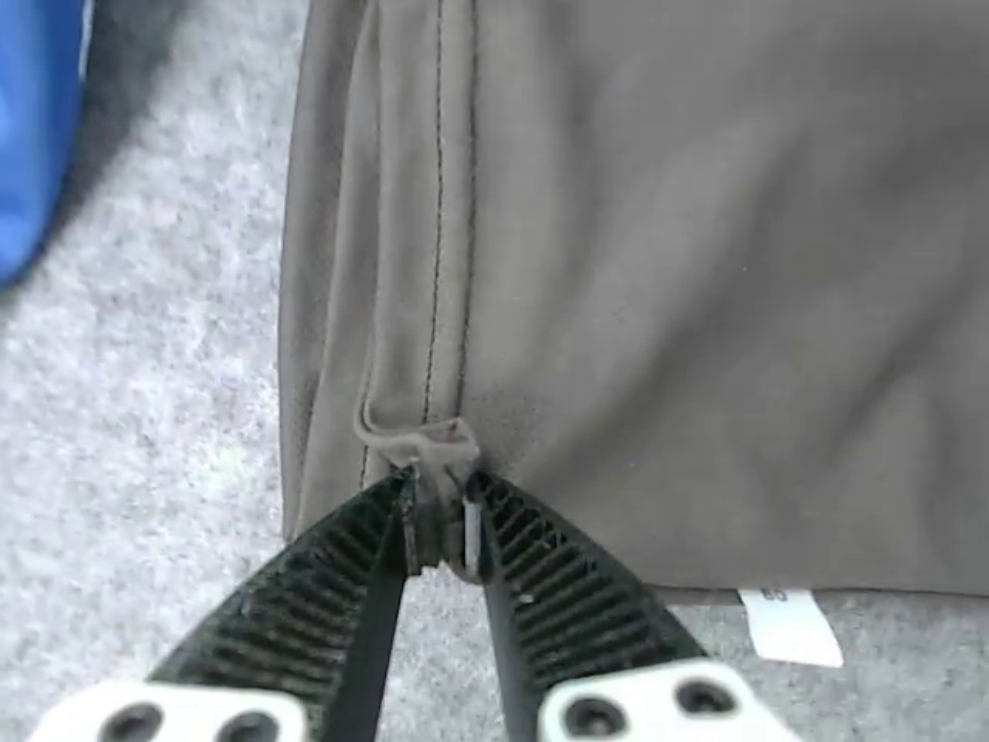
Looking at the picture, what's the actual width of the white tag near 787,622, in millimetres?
~20 millimetres
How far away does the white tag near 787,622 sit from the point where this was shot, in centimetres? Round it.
~16 centimetres
